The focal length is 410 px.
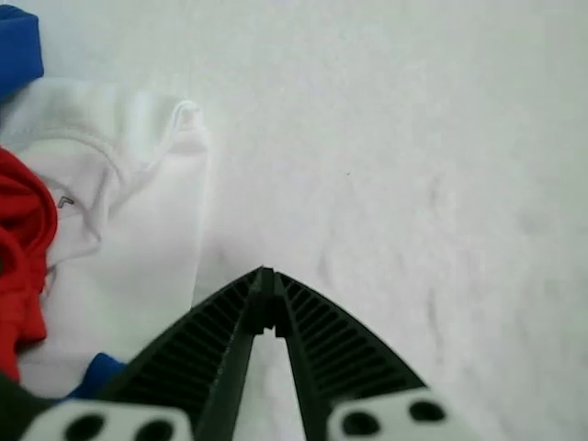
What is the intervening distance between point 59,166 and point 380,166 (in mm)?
115

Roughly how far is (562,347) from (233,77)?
0.159 m

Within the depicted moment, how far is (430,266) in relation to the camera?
15.0 centimetres

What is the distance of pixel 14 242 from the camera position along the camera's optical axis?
11.6 cm

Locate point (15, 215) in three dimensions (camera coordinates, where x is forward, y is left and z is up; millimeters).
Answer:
(126, 84, 2)

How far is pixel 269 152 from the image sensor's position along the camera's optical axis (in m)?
0.165

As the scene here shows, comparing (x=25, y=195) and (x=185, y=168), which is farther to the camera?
(x=185, y=168)

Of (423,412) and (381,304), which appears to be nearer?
(423,412)

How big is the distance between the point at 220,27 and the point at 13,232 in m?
0.117

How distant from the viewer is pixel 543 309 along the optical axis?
0.145 metres

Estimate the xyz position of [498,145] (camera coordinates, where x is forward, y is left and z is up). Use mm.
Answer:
(161, -79, 29)

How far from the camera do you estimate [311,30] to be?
0.588 feet

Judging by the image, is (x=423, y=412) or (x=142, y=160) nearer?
(x=423, y=412)

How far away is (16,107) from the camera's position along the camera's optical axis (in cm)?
14.9

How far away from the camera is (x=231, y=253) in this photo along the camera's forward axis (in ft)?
0.507

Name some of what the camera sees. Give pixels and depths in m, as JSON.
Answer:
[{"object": "red shirt", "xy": [23, 249], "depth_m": 0.123}, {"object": "white shirt", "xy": [137, 231], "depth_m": 0.150}]

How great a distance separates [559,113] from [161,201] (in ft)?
0.518

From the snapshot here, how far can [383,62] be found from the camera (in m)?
0.173
